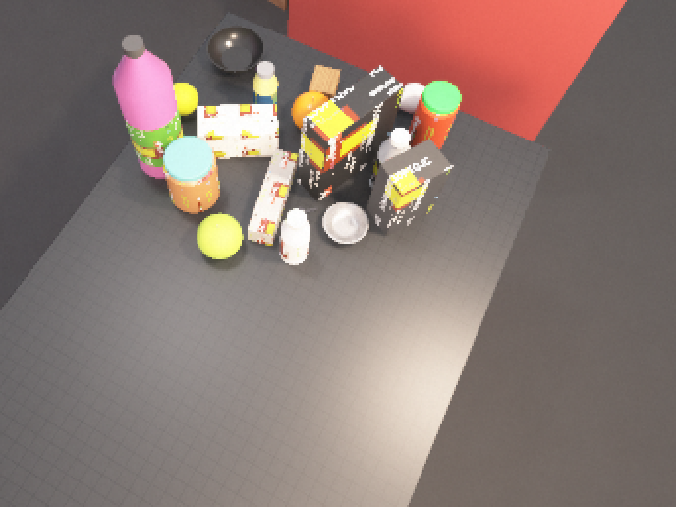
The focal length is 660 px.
Between the bottle at (146,105) and the spot at pixel (272,95), how much farther out is the latter?
8.0 in farther.

Pick the farther one: the bowl at (344,223) or the spot at pixel (364,488).
The bowl at (344,223) is the more distant one.

What's the z-distance of the box at (272,197) from the camera?
It's about 44.1 in away.

Range to the spot at pixel (258,230)?
Approximately 43.0 in.

Determine whether the spot at pixel (185,150) is located at a distance greater than 70 in from the camera. Reply YES or NO.
NO.

What's the depth of the spot at pixel (274,116) in this frame?
Roughly 44.9 in.

does the spot at pixel (225,142) exceed 30 in in distance from the camera
Reply YES or NO.
YES.

At what distance from the camera does the spot at pixel (152,140) appear?
That's 41.1 in.

